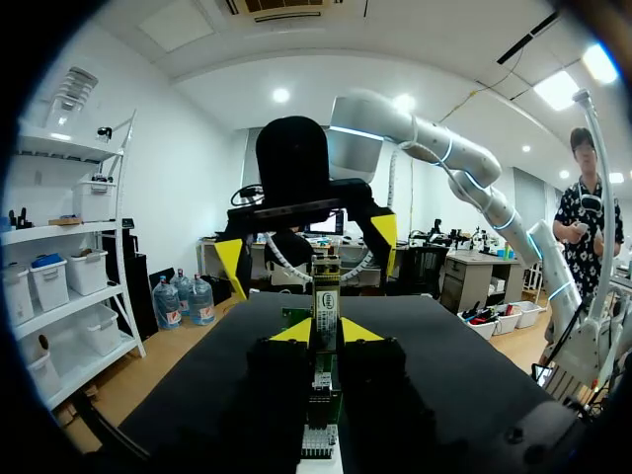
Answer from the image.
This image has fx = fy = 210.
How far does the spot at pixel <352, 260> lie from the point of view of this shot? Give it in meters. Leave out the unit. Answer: 2.85
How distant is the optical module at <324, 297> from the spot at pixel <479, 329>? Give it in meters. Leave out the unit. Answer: 1.99
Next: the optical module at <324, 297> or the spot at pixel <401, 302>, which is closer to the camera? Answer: optical module at <324, 297>
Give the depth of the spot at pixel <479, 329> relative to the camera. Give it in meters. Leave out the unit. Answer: 1.35
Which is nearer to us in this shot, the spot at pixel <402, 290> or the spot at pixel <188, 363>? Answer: spot at pixel <188, 363>
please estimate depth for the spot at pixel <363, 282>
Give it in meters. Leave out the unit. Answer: 3.01
